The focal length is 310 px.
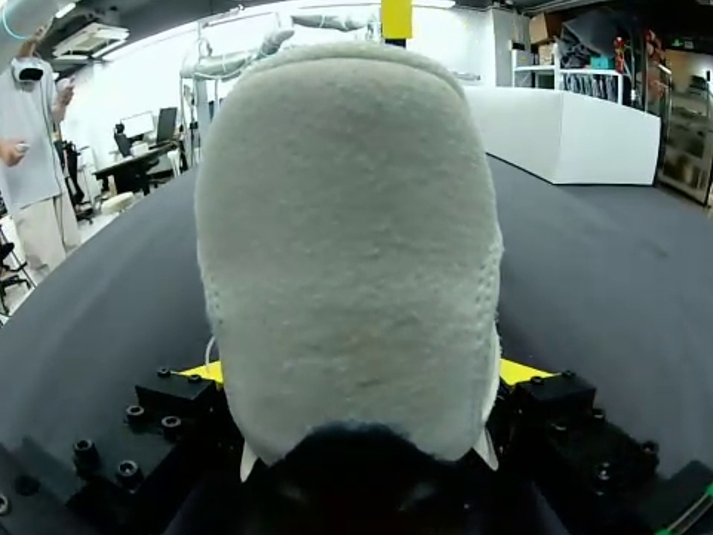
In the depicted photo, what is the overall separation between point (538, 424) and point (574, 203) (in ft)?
1.160

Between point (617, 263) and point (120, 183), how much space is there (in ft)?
12.982

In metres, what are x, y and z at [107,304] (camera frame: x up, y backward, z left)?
(-0.033, -0.187, 0.196)

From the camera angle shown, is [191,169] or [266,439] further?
[191,169]

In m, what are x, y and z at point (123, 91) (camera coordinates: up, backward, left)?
(2.783, -3.424, 3.894)

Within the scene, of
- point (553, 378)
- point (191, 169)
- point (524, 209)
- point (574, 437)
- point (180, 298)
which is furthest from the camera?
point (191, 169)

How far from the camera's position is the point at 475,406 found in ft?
0.205

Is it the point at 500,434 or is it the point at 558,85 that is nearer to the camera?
the point at 500,434

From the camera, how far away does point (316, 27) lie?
1187 millimetres

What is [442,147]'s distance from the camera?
0.055 meters

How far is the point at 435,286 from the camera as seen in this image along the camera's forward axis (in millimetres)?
56

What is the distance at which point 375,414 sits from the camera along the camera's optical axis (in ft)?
0.189

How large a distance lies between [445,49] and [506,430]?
5028mm

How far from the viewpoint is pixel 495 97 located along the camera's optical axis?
481 millimetres

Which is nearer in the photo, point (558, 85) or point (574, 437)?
point (574, 437)

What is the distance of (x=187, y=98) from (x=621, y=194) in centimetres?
215.2

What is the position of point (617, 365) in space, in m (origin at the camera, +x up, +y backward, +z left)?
(-0.055, -0.114, -0.134)

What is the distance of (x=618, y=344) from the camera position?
0.125 metres

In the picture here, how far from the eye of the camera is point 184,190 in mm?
468

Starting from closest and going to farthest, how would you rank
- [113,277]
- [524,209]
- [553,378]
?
1. [553,378]
2. [113,277]
3. [524,209]

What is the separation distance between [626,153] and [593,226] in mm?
276

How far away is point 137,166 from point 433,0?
179.87 inches

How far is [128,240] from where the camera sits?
29.4cm
